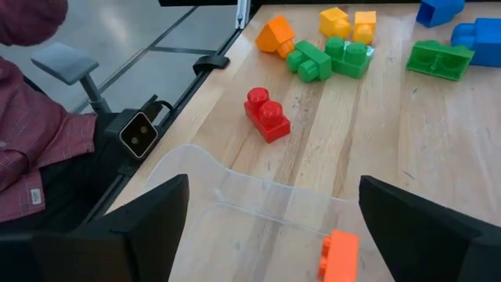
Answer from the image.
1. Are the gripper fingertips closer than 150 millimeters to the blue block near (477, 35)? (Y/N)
N.
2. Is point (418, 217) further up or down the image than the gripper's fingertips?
Down.
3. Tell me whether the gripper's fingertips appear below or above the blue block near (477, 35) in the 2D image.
Below.
